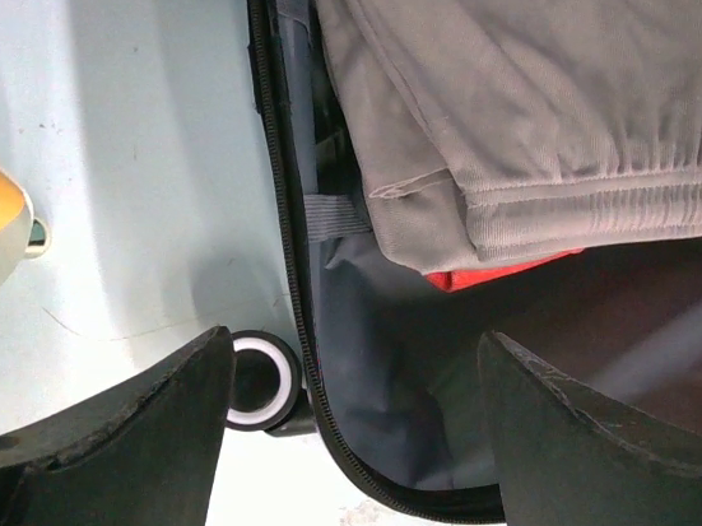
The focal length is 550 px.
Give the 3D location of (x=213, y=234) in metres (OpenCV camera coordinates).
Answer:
(-0.085, -0.017, 0.342)

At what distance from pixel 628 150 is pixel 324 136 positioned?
156 millimetres

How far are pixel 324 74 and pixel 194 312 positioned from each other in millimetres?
161

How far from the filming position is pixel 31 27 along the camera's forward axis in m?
0.343

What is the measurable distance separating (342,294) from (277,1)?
14.6 centimetres

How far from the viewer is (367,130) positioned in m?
0.265

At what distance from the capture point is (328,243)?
29.6 cm

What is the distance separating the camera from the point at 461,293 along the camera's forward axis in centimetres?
31.4

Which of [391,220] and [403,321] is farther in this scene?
[403,321]

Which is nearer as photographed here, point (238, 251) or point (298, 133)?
point (298, 133)

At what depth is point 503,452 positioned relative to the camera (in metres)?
0.123

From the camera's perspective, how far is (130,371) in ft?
1.084

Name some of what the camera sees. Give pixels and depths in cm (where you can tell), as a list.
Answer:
- red cloth (491, 275)
- black-and-white wheel (264, 377): 29.3 cm
- garment (554, 99): 26.2 cm

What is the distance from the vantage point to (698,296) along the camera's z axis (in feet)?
0.935

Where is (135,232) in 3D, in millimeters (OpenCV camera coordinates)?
(-132, -19, 337)

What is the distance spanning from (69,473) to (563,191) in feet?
0.781

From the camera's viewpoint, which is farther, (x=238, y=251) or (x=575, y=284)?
(x=238, y=251)

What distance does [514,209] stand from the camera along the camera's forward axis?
0.244m
